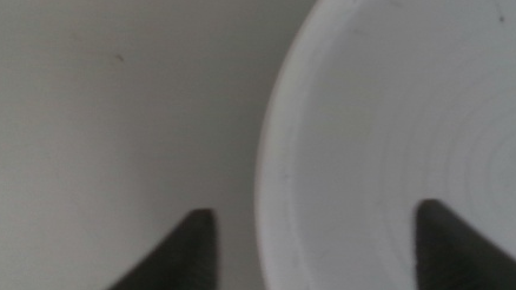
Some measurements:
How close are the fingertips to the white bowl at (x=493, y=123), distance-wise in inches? about 3 inches
